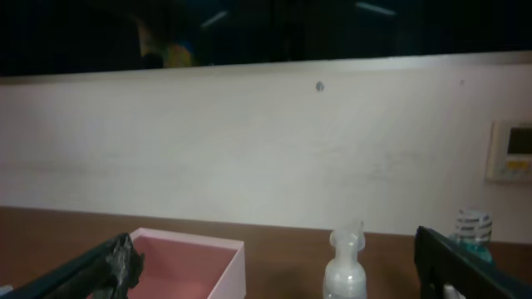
Query: Lateral shift needed to align the end effector with the spray bottle seen at (344, 281) (mm)? No need to be exact. Use a full sentence.
Result: With respect to the gripper tips, the lateral displacement of the spray bottle seen at (344, 281) is 79 mm to the right.
Query: Does the soap box seen at (194, 264) lie left or right of the jaws? Use a full sentence.
Result: Measured against the claw, the soap box seen at (194, 264) lies left.
Query: Compute the depth of the soap box seen at (194, 264) in camera coordinates. (in mm) No need to be exact. Use a full sentence.
Result: The soap box seen at (194, 264) sits 439 mm from the camera.
Query: What's the range from the camera to the spray bottle seen at (344, 281) (mm)? No need to be exact. Use a full sentence.
Result: The spray bottle seen at (344, 281) is at a depth of 263 mm.
